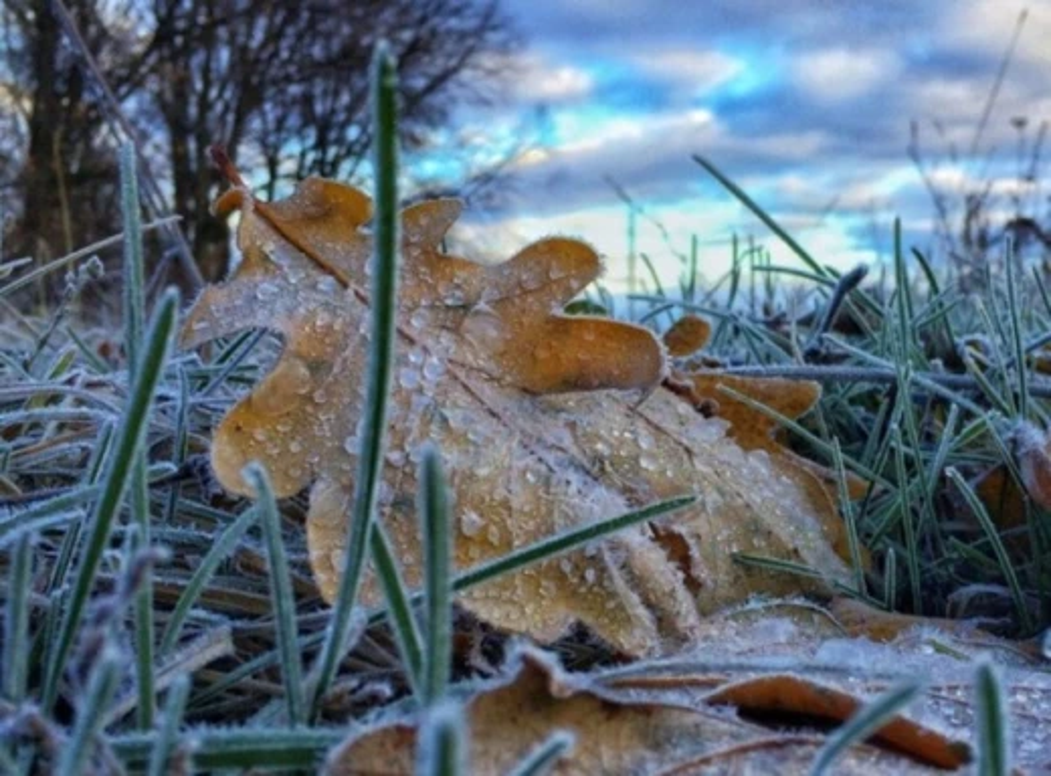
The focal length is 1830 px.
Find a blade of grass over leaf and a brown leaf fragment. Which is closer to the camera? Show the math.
Blade of grass over leaf: pixel (378, 364), depth: about 18.5 cm
Brown leaf fragment: pixel (504, 425), depth: about 26.5 cm
Comparison: 18.5 < 26.5
Closer: blade of grass over leaf
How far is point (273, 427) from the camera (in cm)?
25.0
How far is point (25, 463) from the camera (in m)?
0.281
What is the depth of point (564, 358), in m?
0.275
